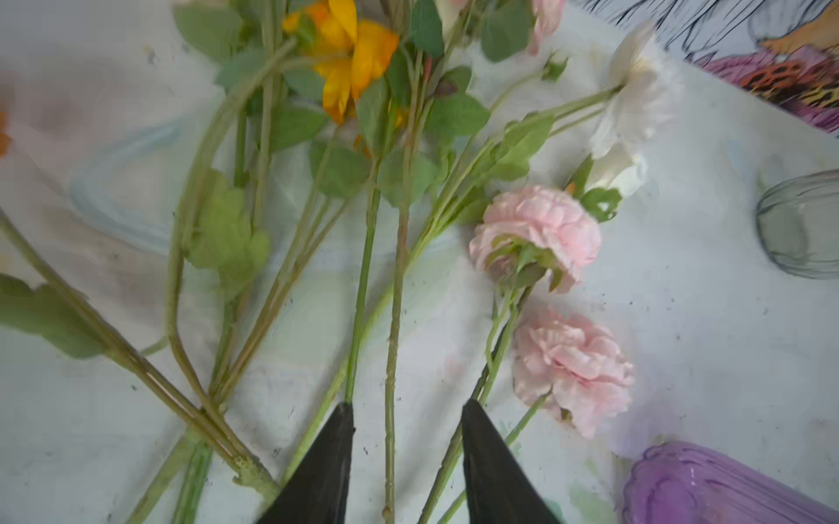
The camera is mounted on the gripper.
gripper advance to level with the stem near column 525, row 419:
8cm
the stem near column 525, row 419 lateral displacement:
right: 9cm
